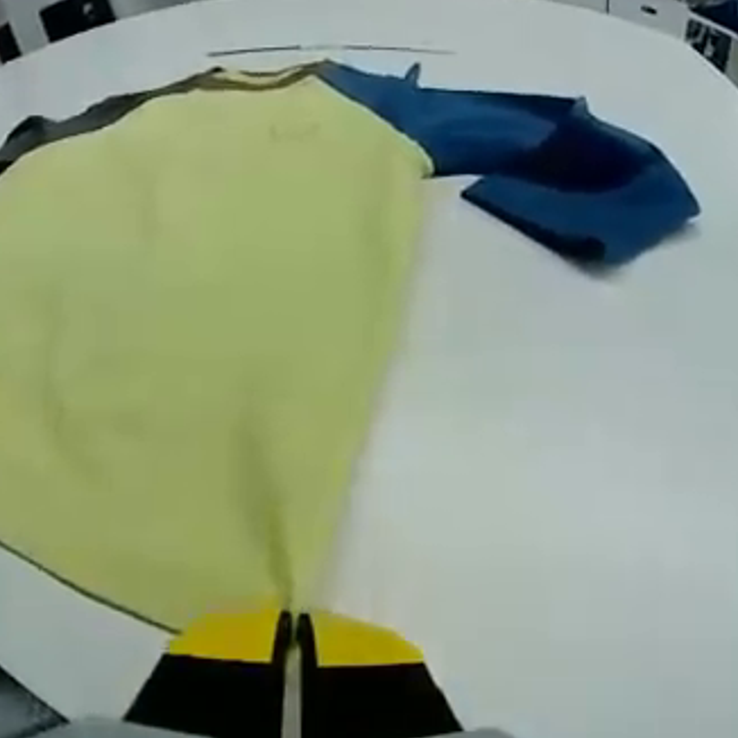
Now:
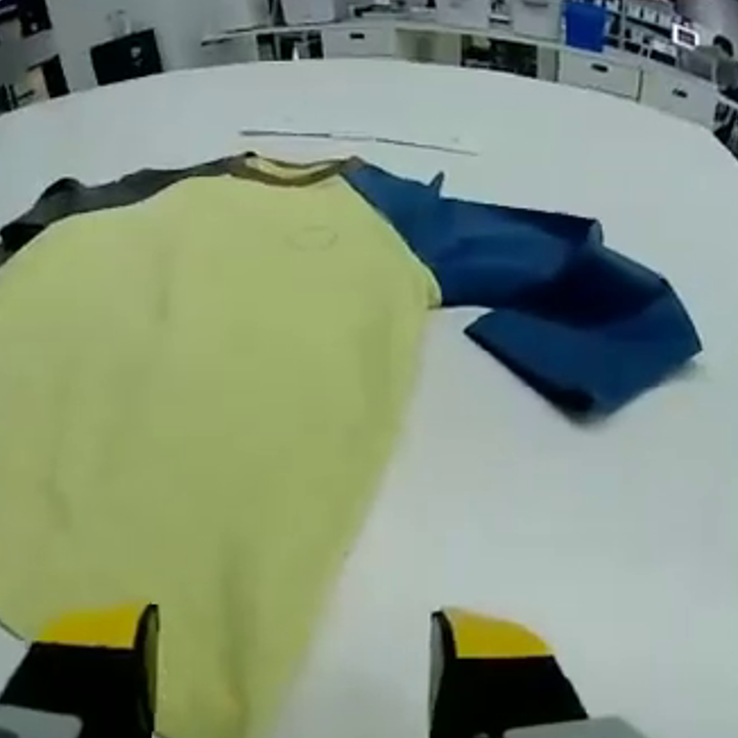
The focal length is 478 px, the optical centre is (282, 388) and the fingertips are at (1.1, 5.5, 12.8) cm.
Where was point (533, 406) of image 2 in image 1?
[540, 258]
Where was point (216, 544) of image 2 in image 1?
[229, 422]
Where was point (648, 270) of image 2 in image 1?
[638, 138]
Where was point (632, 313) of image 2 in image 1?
[627, 178]
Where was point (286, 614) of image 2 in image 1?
[318, 481]
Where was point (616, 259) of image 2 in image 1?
[605, 128]
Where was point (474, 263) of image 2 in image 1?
[462, 138]
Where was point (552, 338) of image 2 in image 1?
[551, 200]
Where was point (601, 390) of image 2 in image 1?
[608, 240]
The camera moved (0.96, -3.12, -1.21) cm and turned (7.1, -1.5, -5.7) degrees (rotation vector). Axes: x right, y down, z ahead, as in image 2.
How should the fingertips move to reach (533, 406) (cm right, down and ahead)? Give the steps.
In image 1: (540, 258)
Lens distortion: too large to triangulate
Depth by eye ~ 20.4 cm
Right of the camera ~ 11.8 cm
Down from the camera ~ 0.8 cm
From the fingertips = (right, down, depth) - fingertips = (11.8, 0.8, 20.4) - (1.1, 5.5, 12.8) = (10.7, -4.7, 7.6) cm
Would closing now pinch that exact spot? no
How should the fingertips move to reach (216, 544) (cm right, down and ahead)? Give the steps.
In image 1: (229, 422)
Lens distortion: too large to triangulate
Depth by eye ~ 17.8 cm
Right of the camera ~ -2.6 cm
Down from the camera ~ 6.1 cm
From the fingertips = (right, down, depth) - fingertips = (-2.6, 6.1, 17.8) - (1.1, 5.5, 12.8) = (-3.7, 0.6, 5.0) cm
Would closing now pinch that exact spot? no
